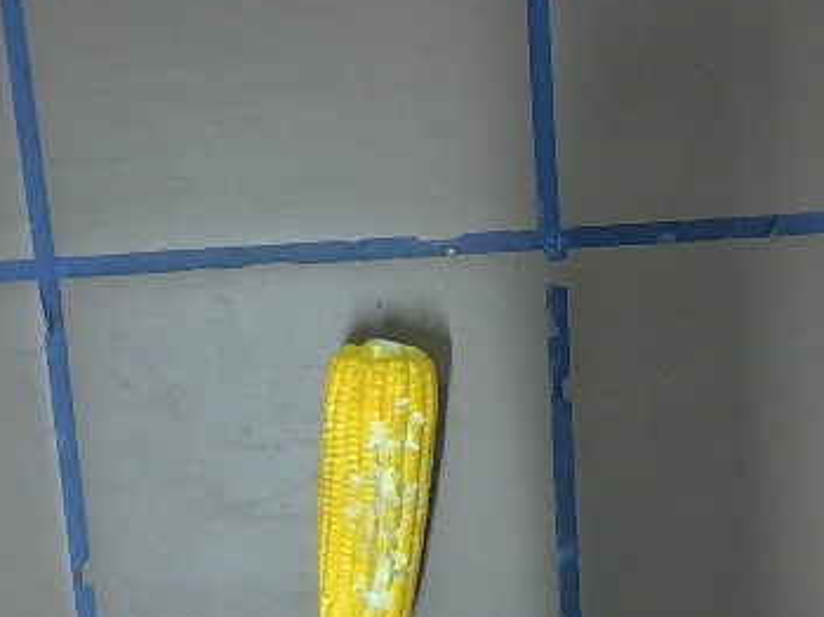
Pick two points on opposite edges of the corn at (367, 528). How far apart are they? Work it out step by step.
Physical size ≈ 4.8 cm
Edges: (318, 525), (424, 532)
Apparent size = √((424 - 318)² + (532 - 525)²) = 106 px
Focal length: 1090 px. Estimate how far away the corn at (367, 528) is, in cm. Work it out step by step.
Depth = focal length · physical size / apparent size = 1090 · 4.8 / 106 = 49.4 cm
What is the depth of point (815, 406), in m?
0.514
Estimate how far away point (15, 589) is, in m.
0.536
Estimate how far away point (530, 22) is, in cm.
48.5
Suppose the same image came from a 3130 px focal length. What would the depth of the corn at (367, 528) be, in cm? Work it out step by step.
Depth = focal length · physical size / apparent size = 3130 · 4.8 / 106 = 141.7 cm
